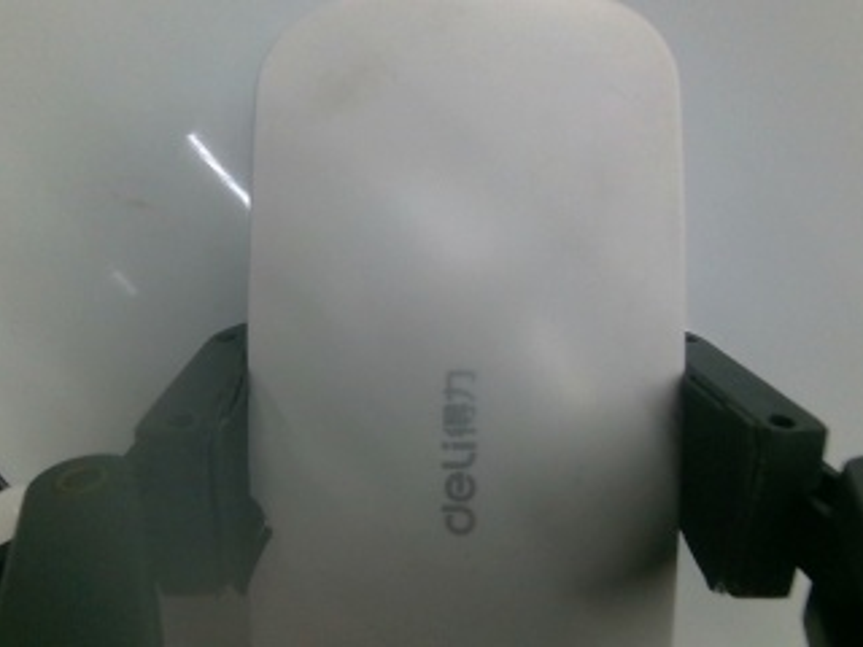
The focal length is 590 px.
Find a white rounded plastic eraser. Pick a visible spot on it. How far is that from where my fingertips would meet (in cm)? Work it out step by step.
Where the fingertips would meet: pixel (441, 357), depth ≈ 11.2 cm
White rounded plastic eraser: pixel (465, 279), depth ≈ 7.5 cm
Forward = object depth - fingertip depth = 7.5 - 11.2 = -3.7 cm
Right of the fingertips ≈ 0.0 cm
Down from the fingertips ≈ -1.2 cm
Total distance = √(forward² + right² + down²) = √((-3.7)² + 0.0² + (-1.2)²) = 3.9 cm
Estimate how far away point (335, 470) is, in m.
0.07
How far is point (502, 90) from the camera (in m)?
0.08
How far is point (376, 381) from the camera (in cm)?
7.4
